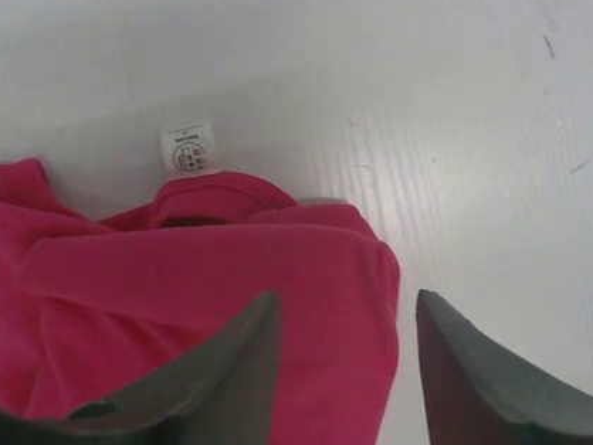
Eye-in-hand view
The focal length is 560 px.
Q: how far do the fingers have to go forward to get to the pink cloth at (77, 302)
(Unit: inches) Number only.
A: 1.6
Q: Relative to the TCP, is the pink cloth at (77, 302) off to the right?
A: No.
